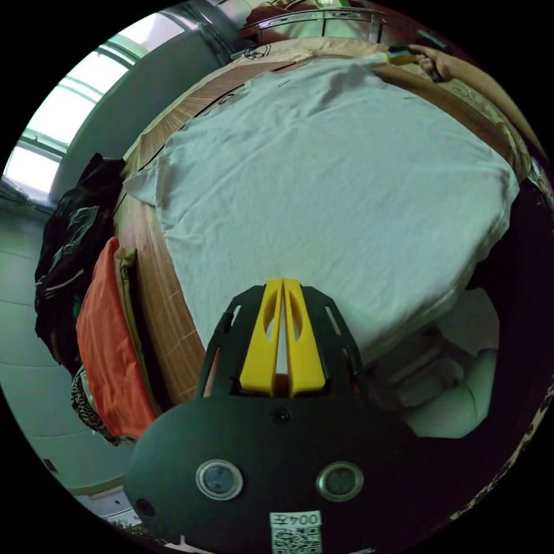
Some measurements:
Input: The spot at pixel [224, 293] is how far from the camera (centimetres)? Format: JSON
Output: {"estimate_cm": 26.2}
Input: Farther one, the spot at pixel [144, 318] or the spot at pixel [391, 155]? Format: JSON
Output: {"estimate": "spot at pixel [144, 318]"}
Input: Estimate, in the real 3D scene, the distance from the spot at pixel [391, 155] to the spot at pixel [354, 186]. In centimetres, please. Format: JSON
Output: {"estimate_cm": 10.6}
Input: Is the spot at pixel [354, 186] or is the spot at pixel [219, 307] the farther one from the camera? Format: JSON
Output: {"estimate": "spot at pixel [219, 307]"}
Input: Less than 10cm between the lens and the spot at pixel [260, 274]? Format: JSON
Output: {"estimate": false}
Input: camera to the spot at pixel [405, 269] distance pls
In centimetres, please. Format: JSON
Output: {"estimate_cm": 16.9}
